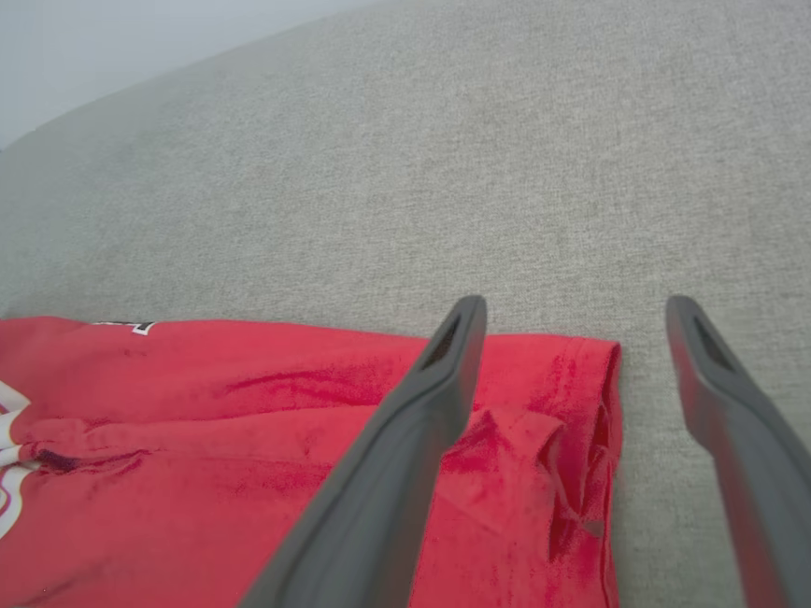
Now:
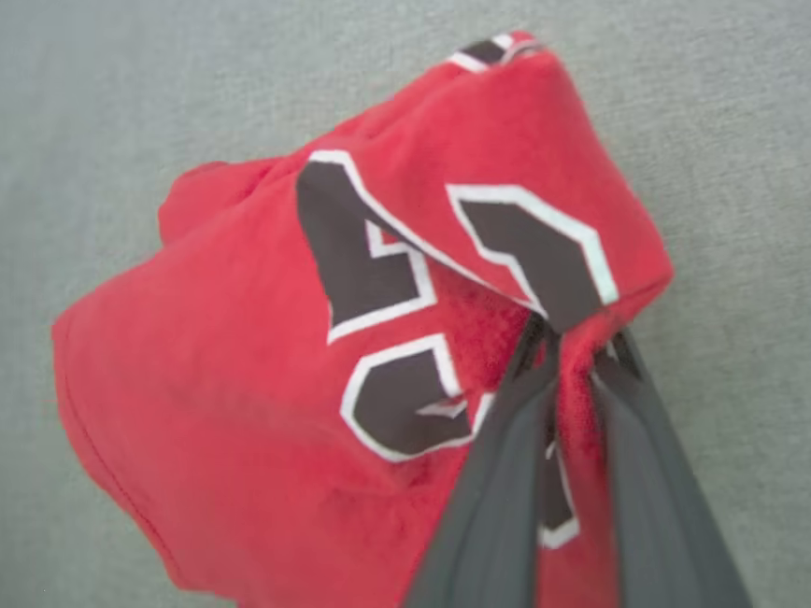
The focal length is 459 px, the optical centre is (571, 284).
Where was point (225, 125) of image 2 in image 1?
[458, 181]
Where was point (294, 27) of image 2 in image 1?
[526, 111]
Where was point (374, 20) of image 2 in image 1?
[600, 110]
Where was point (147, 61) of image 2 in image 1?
[384, 125]
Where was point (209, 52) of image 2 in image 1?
[445, 124]
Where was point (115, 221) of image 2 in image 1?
[341, 251]
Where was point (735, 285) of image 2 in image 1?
out of view
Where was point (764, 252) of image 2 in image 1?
out of view
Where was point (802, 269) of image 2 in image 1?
out of view
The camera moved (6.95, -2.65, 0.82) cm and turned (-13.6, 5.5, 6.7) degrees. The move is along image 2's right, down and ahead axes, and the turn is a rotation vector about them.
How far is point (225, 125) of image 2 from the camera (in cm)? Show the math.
Same point in image 1: (458, 181)
Lens distortion: too large to triangulate
Depth by eye ≈ 20.7 cm
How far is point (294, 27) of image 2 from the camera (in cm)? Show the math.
Same point in image 1: (526, 111)
Lens distortion: small
Corrected for the turn = (526, 111) rotated by (13.6, -5.5, -6.7) degrees = (442, -22)
Shift in x = 442 − 294 = 148 px
Pixels from centre = 442 − 571 = -129 px
Depth = (focal length × move right − pixels from centre × move ahead) / shift = (459 × 6.95 − (-129) × 0.82) / 148 = (3190.05 − (-105.78)) / 148 = 3295.83 / 148 = 22.3 cm
